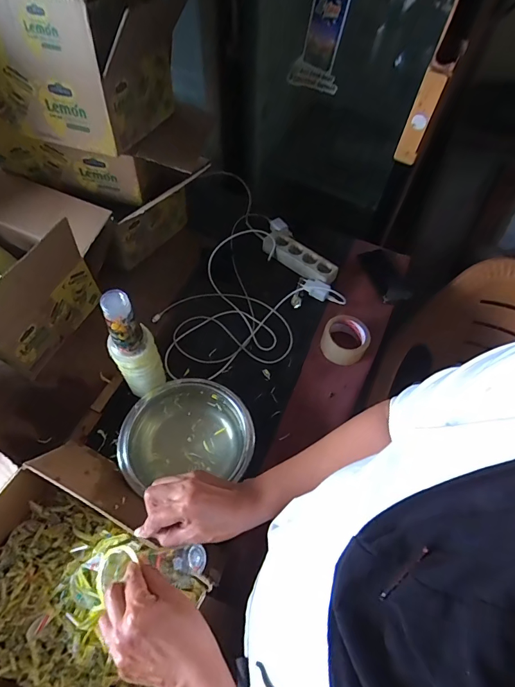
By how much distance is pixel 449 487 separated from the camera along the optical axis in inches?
9.18

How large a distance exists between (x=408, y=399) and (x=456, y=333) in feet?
2.611

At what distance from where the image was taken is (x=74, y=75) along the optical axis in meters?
0.625

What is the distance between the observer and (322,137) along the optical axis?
1034 millimetres

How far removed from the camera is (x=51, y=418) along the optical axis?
73.5 centimetres

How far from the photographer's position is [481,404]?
26.9 centimetres

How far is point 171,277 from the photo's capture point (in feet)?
2.984

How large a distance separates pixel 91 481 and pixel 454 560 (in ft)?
1.751

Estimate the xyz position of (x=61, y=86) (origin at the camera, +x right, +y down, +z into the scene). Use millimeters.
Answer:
(-328, -430, 647)

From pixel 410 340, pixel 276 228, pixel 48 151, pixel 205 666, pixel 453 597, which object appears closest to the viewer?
pixel 453 597

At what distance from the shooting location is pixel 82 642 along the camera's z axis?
53.0 centimetres

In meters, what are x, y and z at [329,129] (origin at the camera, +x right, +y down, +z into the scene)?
(0.195, -0.579, 1.042)

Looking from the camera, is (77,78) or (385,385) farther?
(385,385)

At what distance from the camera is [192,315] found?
881mm

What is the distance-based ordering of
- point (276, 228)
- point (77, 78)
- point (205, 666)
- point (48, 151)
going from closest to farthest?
point (205, 666) < point (77, 78) < point (48, 151) < point (276, 228)

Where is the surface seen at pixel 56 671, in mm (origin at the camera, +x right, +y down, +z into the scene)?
(-276, 450, 529)

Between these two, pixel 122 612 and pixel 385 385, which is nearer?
pixel 122 612

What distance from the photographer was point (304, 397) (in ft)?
2.586

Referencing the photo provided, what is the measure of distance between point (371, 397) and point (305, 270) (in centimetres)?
47.4

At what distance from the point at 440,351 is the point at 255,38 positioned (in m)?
0.913

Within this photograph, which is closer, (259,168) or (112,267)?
(112,267)

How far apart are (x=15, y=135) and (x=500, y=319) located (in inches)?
48.74

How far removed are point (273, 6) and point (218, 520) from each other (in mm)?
878
